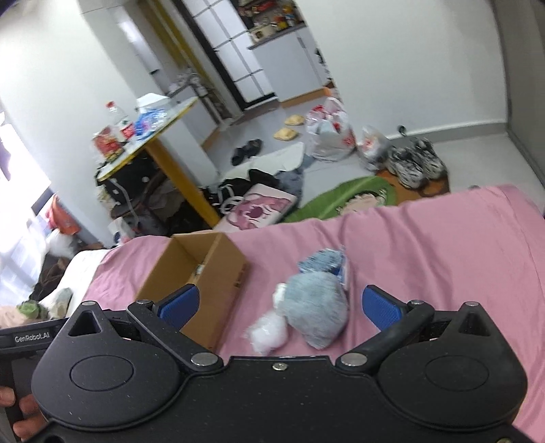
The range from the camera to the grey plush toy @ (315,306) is 282 mm.
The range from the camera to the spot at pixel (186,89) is 2482 mm.
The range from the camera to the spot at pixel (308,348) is 319 mm.
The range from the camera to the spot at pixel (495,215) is 278 mm.
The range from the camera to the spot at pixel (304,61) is 2019 mm.
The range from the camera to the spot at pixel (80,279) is 890 mm.
